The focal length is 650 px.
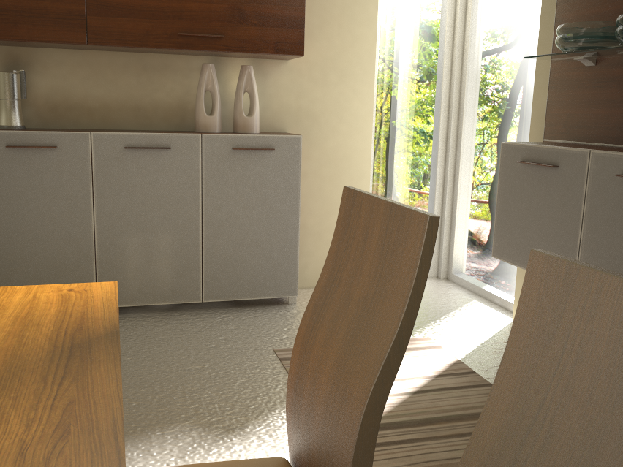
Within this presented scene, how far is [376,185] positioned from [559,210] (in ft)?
5.97

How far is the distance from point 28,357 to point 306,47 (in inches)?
132

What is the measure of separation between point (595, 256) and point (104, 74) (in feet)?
8.99

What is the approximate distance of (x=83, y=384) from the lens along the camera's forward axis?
0.86 metres

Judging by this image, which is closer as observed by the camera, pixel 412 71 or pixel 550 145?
pixel 550 145

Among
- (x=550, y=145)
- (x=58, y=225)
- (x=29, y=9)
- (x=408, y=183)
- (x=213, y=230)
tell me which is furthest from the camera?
(x=408, y=183)

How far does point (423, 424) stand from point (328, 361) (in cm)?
150

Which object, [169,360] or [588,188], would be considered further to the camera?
[169,360]

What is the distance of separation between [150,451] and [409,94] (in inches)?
118

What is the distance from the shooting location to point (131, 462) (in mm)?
2129

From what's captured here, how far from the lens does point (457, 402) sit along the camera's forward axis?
265 centimetres

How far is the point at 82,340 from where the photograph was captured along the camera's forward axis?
1024 mm

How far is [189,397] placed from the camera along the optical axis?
262cm

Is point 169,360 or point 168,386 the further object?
point 169,360

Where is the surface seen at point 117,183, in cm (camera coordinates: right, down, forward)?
(-105, -27, 349)

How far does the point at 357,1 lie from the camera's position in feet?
13.2

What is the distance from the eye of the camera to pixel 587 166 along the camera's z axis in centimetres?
256

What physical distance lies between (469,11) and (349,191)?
350 centimetres

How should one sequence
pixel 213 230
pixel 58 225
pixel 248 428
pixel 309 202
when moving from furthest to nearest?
pixel 309 202
pixel 213 230
pixel 58 225
pixel 248 428

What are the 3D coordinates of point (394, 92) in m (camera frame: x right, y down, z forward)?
(0.55, -0.94, 4.34)

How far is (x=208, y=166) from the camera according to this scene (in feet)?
11.9

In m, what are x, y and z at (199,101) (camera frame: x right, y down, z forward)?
(-0.63, -0.74, 3.66)

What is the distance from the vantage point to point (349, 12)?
4033mm
